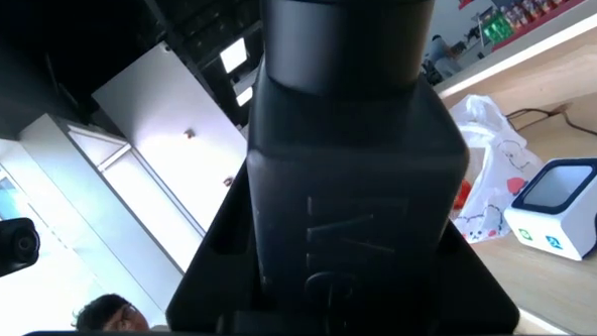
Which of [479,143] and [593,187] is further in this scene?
[479,143]

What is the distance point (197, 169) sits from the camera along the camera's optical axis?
13.975 feet

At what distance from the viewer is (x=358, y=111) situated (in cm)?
6.1

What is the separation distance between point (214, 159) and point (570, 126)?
4.000 m

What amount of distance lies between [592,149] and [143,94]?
4476 millimetres

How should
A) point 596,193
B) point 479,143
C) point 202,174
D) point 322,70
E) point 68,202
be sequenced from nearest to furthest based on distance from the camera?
point 322,70
point 596,193
point 479,143
point 68,202
point 202,174

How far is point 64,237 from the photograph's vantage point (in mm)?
2870

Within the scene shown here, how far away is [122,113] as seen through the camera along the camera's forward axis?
13.555 feet

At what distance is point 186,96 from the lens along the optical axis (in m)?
4.190

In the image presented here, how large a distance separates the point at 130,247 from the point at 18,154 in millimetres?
1232

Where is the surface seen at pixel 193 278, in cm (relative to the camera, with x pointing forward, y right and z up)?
(7.1, -2.3, -2.4)

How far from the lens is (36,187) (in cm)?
286.8

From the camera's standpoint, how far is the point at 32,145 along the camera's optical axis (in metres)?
2.847

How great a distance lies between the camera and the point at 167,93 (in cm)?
418.2

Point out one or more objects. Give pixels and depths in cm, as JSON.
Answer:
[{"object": "bottle", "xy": [497, 28], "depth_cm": 206.3}]

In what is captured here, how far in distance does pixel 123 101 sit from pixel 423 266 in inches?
185.33

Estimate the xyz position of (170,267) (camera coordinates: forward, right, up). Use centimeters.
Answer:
(305.8, -119.2, -92.9)

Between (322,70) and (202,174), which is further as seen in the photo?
(202,174)
